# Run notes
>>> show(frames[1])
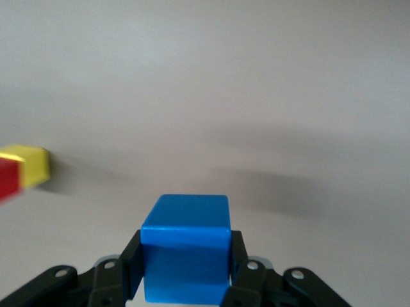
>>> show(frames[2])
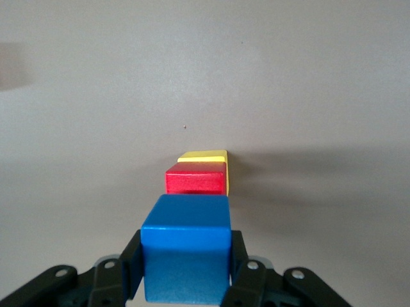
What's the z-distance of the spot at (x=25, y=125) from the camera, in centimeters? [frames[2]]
roughly 32.0 cm

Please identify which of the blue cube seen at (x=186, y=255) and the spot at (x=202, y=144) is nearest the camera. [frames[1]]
the blue cube seen at (x=186, y=255)

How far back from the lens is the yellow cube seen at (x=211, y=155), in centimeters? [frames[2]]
roughly 26.1 cm

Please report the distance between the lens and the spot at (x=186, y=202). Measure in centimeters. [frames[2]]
roughly 16.1 cm

